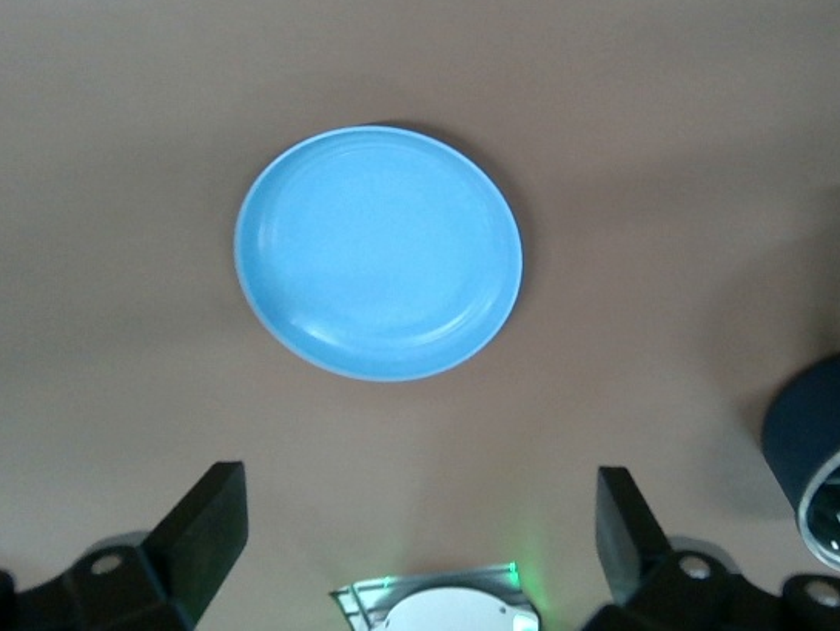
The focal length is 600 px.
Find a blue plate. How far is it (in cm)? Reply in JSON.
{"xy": [378, 244], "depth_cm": 42.1}
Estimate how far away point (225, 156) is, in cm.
39.9
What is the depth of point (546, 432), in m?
0.513
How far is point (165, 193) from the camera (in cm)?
41.1
